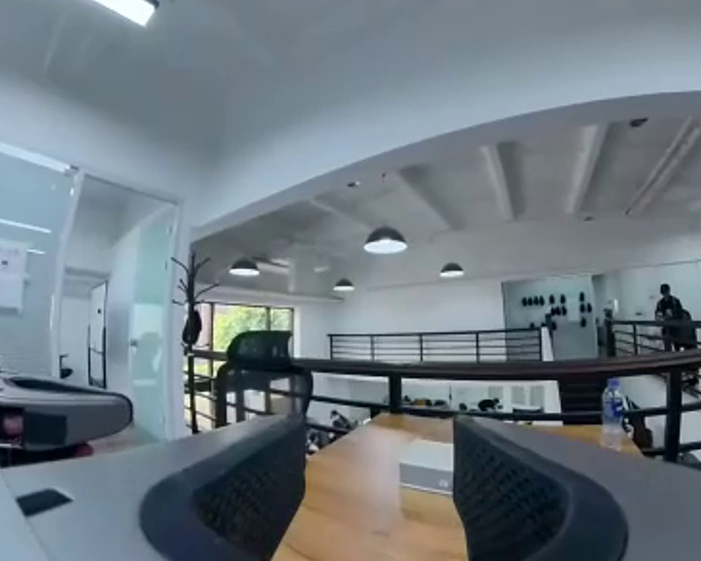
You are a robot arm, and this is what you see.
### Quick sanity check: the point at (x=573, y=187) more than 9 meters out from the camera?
no

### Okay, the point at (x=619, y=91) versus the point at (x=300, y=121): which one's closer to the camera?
the point at (x=619, y=91)

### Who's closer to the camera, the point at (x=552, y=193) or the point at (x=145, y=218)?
the point at (x=145, y=218)

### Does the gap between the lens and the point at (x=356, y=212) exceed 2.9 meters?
yes

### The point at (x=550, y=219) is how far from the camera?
5.34 meters

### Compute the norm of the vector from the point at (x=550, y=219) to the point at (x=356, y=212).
4.21 meters

